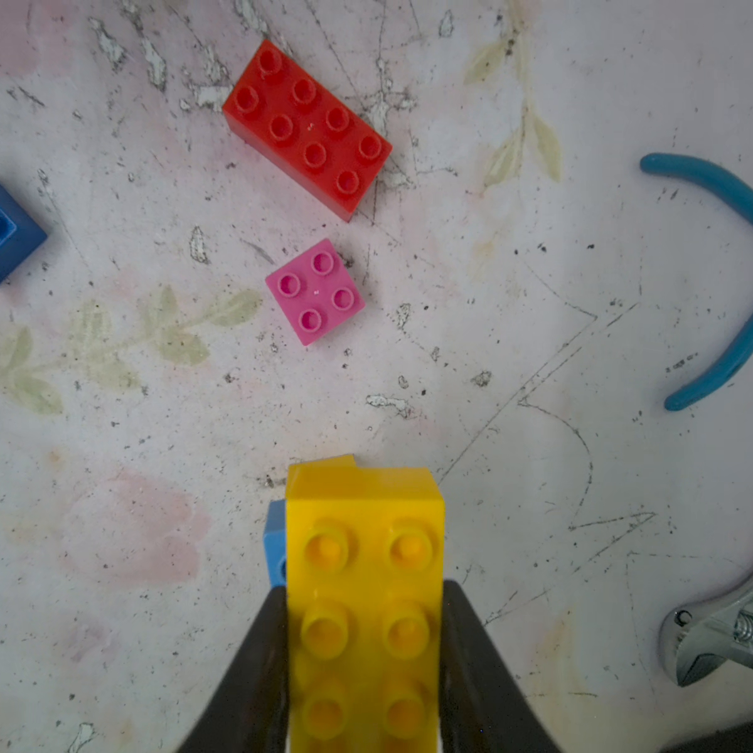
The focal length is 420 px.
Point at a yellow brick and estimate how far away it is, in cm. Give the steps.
Pixel: (364, 516)
Endpoints: (288, 604), (440, 604)
Apparent span = 440 - 288 = 152 px
Real span ≈ 3.1 cm
Depth = focal length * real span / apparent span = 420 * 3.1 / 152 = 8.6 cm
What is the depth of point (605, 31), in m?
0.199
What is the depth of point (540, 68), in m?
0.197
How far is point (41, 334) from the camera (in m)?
0.186
